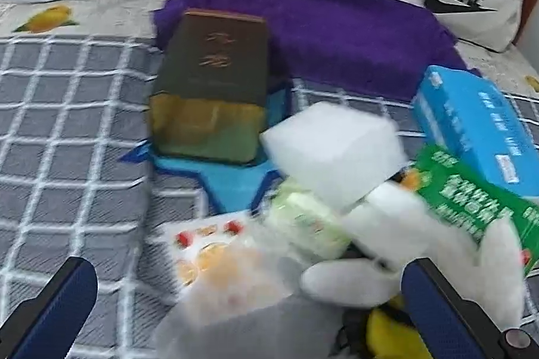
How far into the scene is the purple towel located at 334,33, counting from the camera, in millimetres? I'd estimate 423 millimetres.
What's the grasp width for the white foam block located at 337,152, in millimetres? 63 millimetres wide.
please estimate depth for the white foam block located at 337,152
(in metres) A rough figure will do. 0.18 metres or so.
